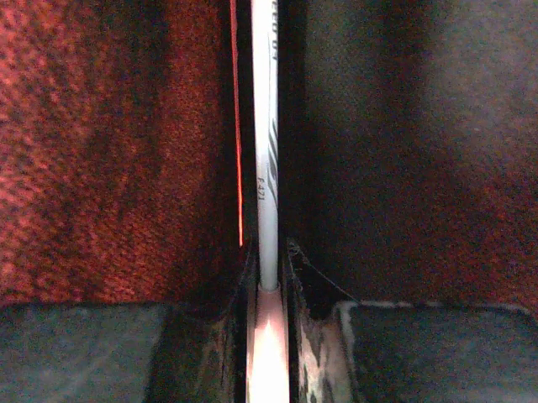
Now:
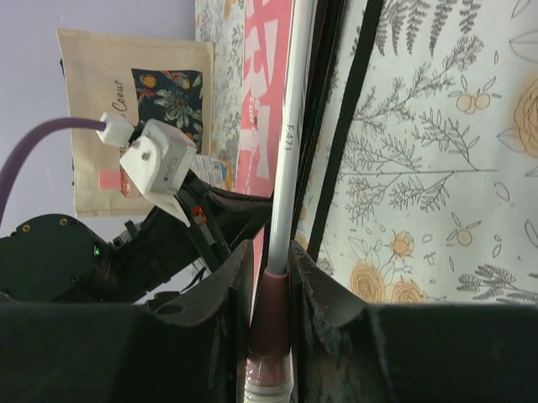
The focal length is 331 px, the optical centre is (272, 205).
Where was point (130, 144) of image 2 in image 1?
out of view
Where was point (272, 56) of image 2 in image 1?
out of view
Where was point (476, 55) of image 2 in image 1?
out of view
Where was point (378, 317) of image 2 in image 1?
on the gripper
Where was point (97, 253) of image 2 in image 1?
moved
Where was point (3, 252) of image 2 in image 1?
moved
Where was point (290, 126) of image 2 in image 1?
moved
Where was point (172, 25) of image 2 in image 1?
out of view
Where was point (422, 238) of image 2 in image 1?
out of view
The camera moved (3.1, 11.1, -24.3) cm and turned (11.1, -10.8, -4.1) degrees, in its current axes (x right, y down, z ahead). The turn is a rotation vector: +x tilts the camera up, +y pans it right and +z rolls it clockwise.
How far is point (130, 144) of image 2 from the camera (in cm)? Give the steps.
In image 1: out of view, so can't triangulate
Estimated depth: about 24.0 cm
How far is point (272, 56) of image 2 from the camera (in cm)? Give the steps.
In image 1: out of view, so can't triangulate
Estimated depth: about 34.7 cm
